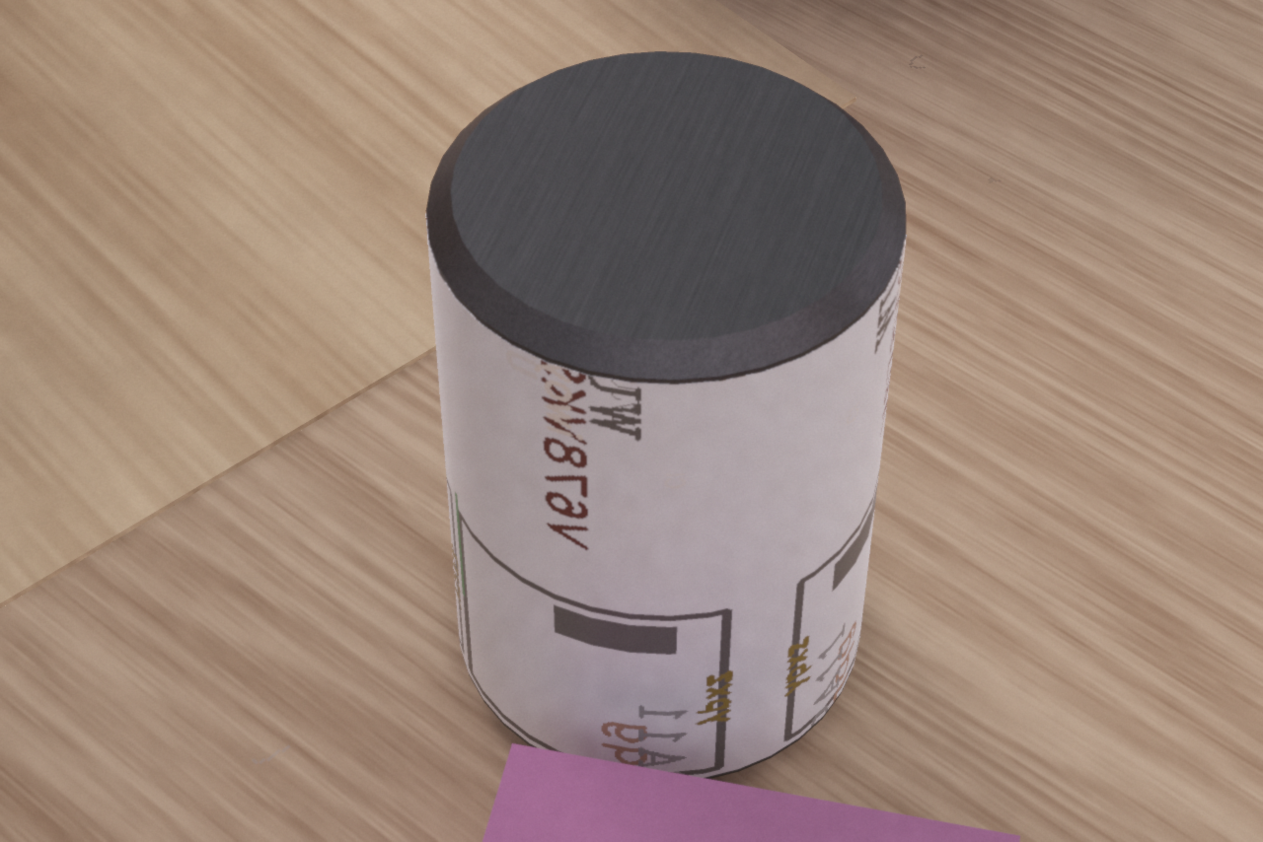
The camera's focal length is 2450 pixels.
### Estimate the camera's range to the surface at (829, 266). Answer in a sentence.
The depth is 14.3 inches.

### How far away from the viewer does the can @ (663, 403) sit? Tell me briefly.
Roughly 14.0 inches.

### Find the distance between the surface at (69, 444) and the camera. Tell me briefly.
Maybe 19.1 inches.

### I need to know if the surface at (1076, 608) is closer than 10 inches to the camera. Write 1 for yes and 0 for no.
0

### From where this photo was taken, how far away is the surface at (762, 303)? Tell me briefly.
Maybe 14.1 inches.

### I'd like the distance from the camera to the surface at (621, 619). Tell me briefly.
About 15.5 inches from the camera.

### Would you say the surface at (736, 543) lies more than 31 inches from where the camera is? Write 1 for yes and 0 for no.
0

